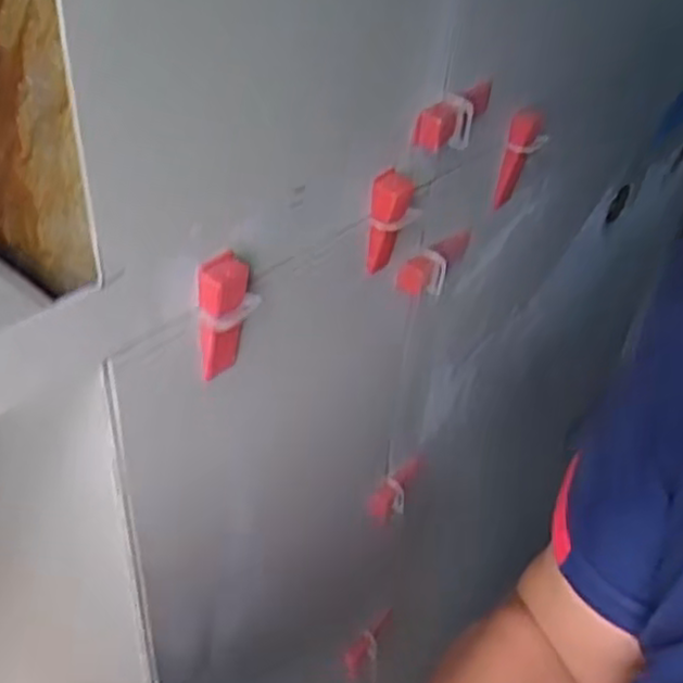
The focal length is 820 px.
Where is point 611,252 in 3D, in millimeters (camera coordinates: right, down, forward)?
(291, -96, 886)

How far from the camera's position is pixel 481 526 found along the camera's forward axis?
0.88 m

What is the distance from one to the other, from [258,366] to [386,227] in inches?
7.84

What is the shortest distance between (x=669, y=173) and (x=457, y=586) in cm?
51.7

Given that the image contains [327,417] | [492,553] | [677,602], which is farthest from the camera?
[492,553]

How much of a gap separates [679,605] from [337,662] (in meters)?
0.60

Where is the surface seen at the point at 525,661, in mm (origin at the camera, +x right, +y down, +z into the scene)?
(88, 153, 398)

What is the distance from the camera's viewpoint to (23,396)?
341mm

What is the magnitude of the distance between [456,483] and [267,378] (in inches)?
10.73

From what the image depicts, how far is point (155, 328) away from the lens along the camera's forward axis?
38.8cm

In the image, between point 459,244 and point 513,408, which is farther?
point 513,408

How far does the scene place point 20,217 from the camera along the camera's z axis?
43.2 cm

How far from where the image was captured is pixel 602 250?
862mm

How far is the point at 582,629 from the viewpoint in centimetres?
38.7

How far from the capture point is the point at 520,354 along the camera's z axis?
32.10 inches

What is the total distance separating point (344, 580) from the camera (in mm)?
773

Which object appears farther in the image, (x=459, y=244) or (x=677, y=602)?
(x=459, y=244)

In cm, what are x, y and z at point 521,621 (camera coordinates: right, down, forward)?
(9.0, 13.9, 41.4)

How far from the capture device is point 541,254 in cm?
74.4

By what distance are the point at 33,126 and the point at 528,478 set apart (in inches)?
26.65

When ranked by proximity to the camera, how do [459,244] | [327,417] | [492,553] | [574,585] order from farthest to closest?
[492,553] → [327,417] → [459,244] → [574,585]

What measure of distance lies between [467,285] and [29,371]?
1.270 ft

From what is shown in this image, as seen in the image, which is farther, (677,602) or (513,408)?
(513,408)
